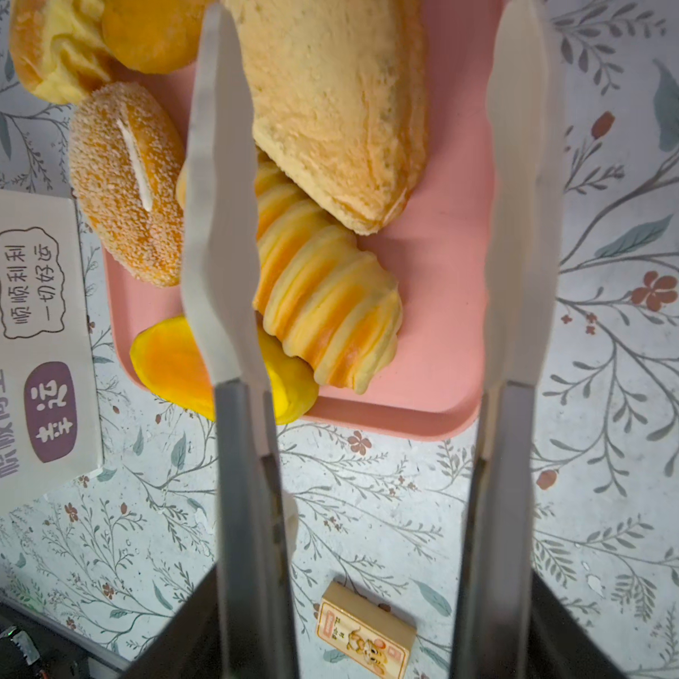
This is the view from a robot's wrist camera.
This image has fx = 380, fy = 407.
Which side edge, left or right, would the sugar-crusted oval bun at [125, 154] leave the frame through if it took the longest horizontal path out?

Right.

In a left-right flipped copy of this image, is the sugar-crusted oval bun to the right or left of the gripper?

Right.

